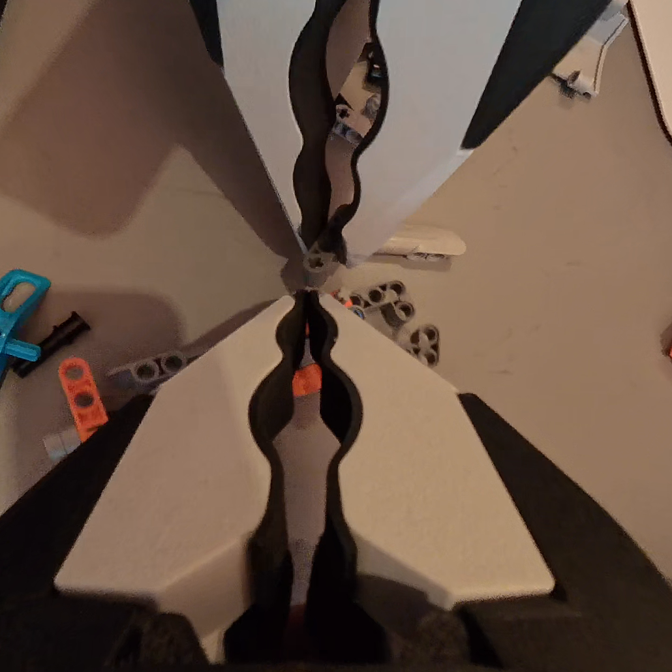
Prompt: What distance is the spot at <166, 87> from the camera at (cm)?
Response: About 18.8 centimeters.

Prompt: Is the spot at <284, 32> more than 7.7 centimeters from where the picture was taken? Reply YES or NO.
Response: YES.

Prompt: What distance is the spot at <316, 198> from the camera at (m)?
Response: Approximately 0.154 meters.

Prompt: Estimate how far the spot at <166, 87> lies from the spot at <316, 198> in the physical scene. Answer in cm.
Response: 8.1 centimeters

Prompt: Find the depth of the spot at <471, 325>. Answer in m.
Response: The spot at <471, 325> sits about 0.202 meters away.

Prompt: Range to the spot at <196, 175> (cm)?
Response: Roughly 18.3 centimeters from the viewpoint.

